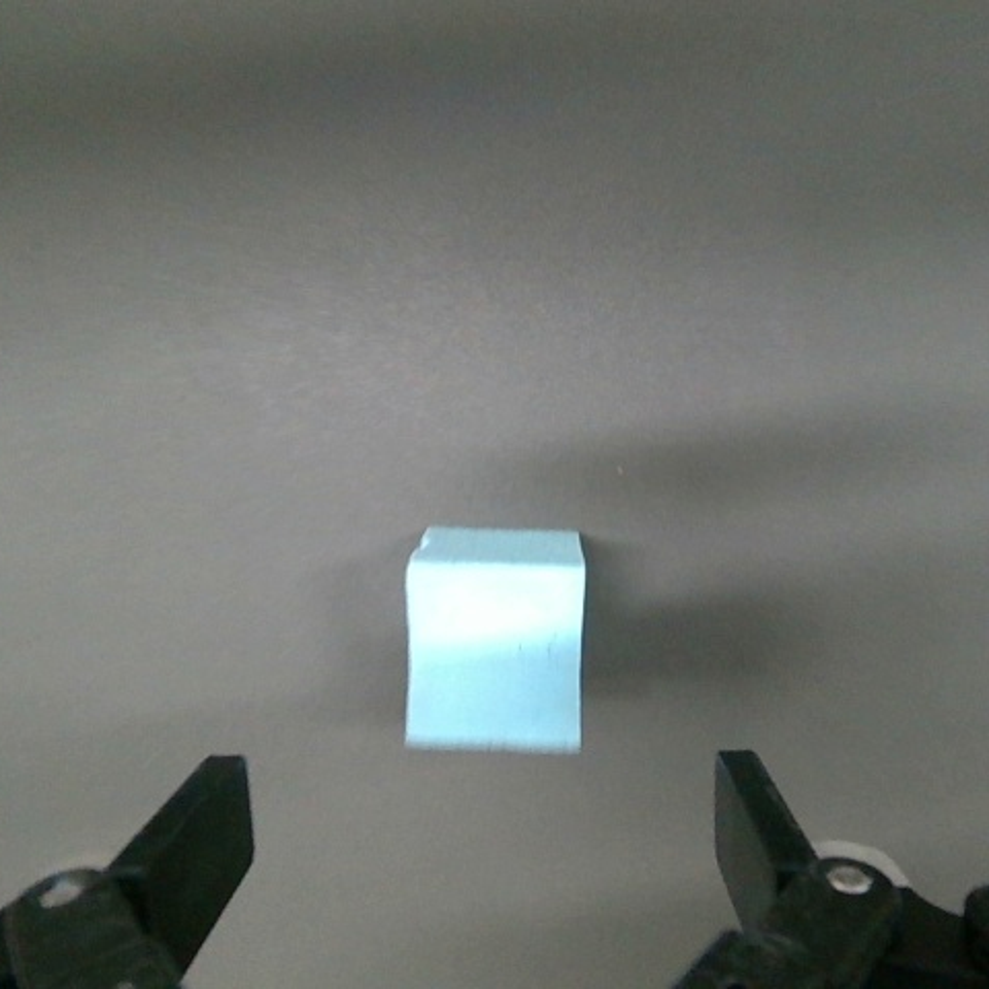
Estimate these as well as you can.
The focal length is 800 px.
The longest visible dimension of the blue block at x=495, y=596 is 7.7 cm.
The width of the blue block at x=495, y=596 is 5.5 cm.
